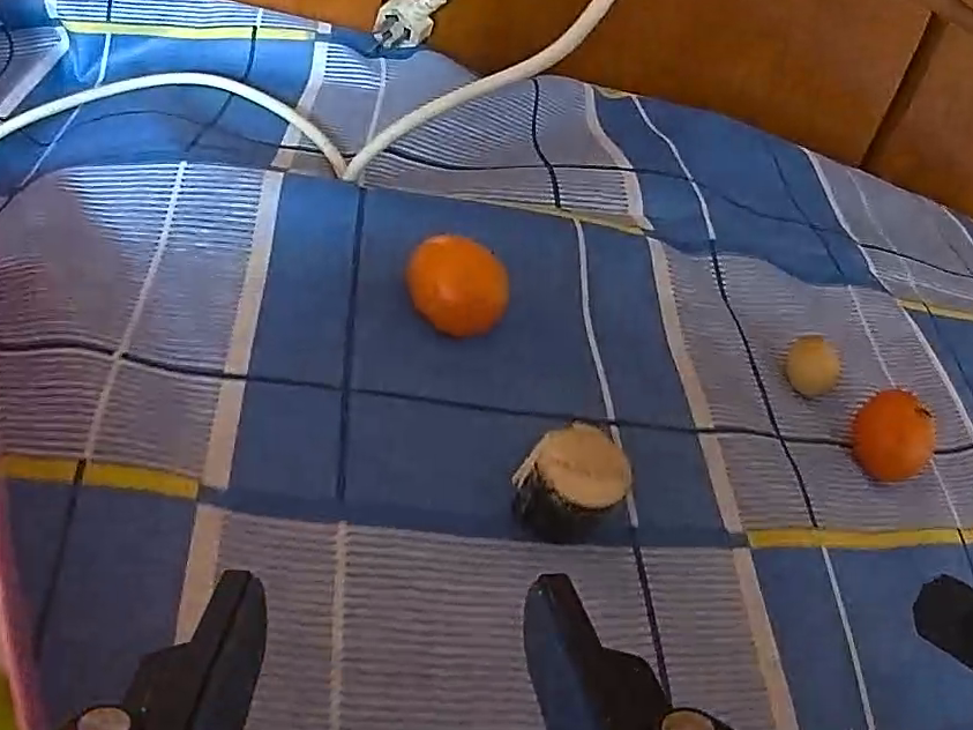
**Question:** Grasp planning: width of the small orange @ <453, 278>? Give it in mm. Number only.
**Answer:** 37

